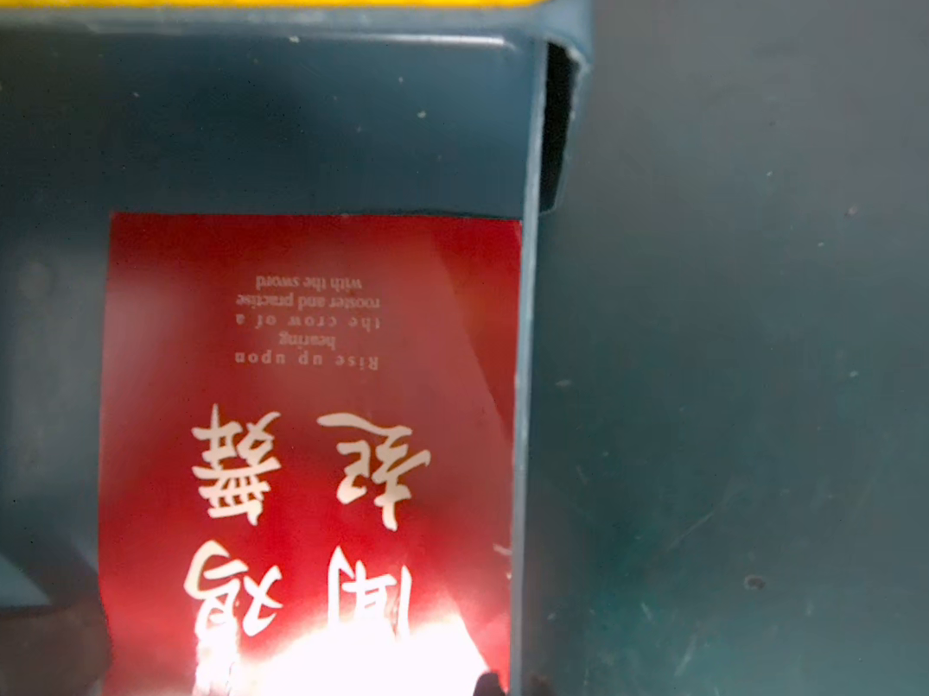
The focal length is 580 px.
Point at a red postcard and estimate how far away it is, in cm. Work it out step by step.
Position in the image: (309, 370)
Edges: (99, 534), (509, 545)
Size in pixels = √((509 - 99)² + (545 - 534)²) = 410 px
Physical size ≈ 10.2 cm
Depth = focal length × physical size / size in pixels = 580 × 10.2 / 410 = 14.4 cm
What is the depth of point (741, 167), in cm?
14.6
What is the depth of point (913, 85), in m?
0.15
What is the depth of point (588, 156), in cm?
14.8
